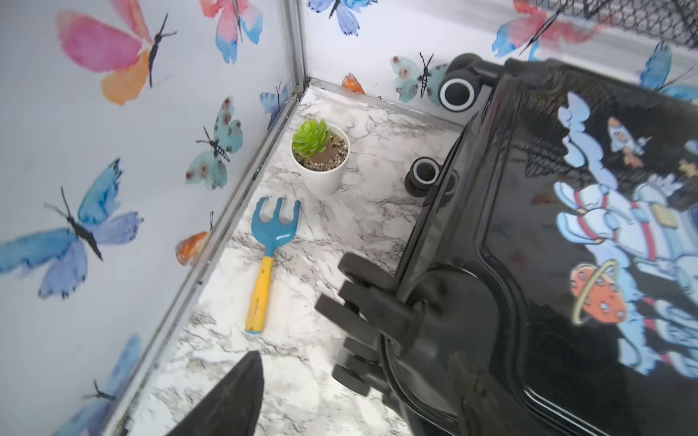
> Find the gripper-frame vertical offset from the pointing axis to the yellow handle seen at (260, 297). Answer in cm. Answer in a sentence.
You'd move 16.2 cm down.
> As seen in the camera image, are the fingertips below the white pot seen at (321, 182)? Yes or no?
Yes.
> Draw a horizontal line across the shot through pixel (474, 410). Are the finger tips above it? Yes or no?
Yes.
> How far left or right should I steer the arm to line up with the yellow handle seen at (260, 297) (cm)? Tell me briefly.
Probably 13.0 cm to the left.
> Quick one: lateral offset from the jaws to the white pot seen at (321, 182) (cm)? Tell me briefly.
4.8 cm to the left, more or less.
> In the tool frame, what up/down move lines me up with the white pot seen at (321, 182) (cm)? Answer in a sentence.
Move the gripper 3.9 cm down.
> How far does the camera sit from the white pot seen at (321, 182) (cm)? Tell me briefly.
Roughly 39.6 cm from the viewpoint.
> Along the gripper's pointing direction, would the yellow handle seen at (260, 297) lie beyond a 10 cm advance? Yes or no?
Yes
